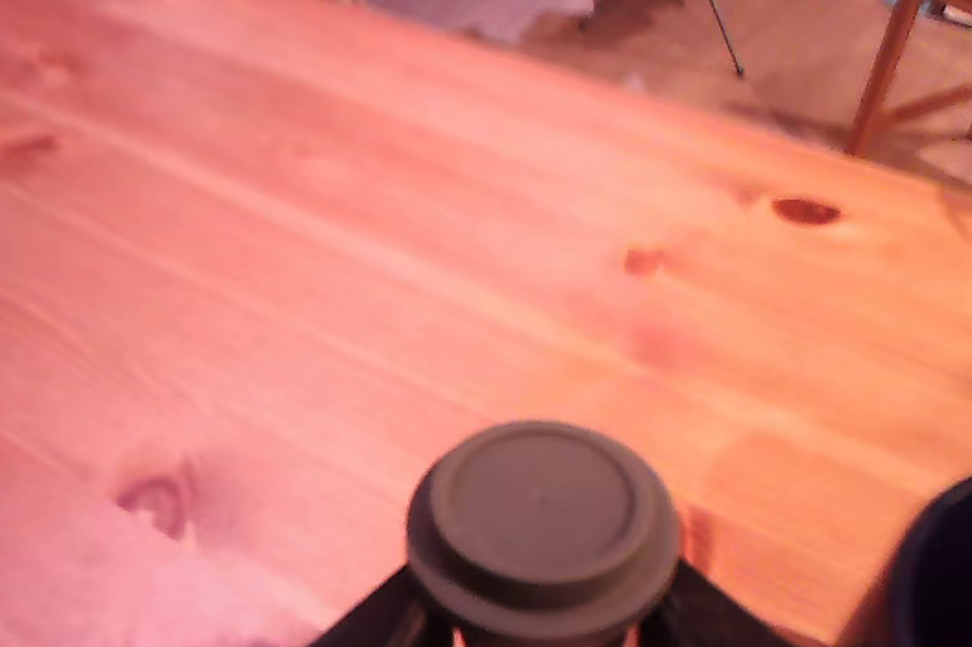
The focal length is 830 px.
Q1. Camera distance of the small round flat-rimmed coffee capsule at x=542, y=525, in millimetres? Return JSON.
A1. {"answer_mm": 105}

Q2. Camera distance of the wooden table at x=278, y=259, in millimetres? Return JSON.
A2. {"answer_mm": 345}

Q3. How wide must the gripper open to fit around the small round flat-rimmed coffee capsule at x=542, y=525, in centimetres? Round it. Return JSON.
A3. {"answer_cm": 4}

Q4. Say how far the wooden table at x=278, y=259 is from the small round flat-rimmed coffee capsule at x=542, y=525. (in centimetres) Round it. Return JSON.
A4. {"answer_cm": 27}

